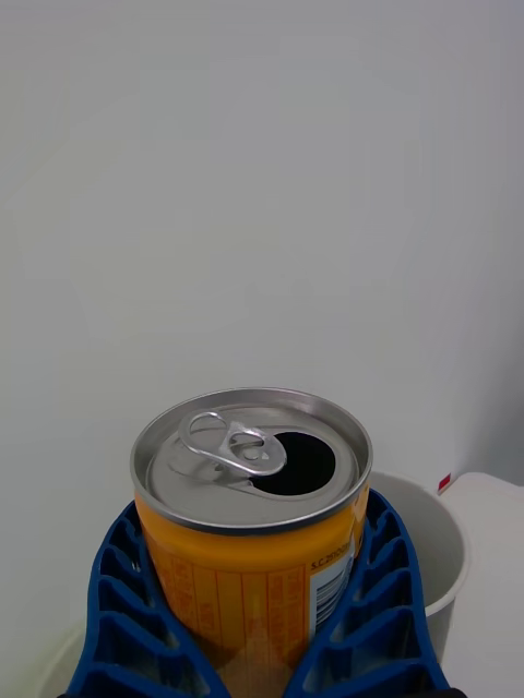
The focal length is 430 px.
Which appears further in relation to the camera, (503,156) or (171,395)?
(503,156)

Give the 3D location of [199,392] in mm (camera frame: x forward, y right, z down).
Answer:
(389, -55, 37)

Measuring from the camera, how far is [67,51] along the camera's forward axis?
267 mm

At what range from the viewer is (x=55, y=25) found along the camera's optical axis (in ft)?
0.853

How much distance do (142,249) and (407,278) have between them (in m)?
0.367

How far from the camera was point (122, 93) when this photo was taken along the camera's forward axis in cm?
29.3

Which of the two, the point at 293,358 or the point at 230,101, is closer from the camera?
the point at 230,101

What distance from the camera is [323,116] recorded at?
412 mm

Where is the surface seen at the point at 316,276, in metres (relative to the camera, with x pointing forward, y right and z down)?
(0.457, 0.059, -0.080)

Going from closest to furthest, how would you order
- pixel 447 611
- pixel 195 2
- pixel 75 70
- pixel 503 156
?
pixel 75 70 → pixel 195 2 → pixel 447 611 → pixel 503 156

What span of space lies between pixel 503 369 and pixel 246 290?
634 mm

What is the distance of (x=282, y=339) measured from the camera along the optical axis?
0.445 m

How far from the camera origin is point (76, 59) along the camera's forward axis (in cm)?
27.1

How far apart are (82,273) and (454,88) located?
51.2 centimetres

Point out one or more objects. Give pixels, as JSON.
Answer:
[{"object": "slim orange-and-pink drink can", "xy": [252, 522]}]

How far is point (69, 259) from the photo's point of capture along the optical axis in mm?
295

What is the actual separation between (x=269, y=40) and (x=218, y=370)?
28.5cm

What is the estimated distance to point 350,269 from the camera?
1.608 feet
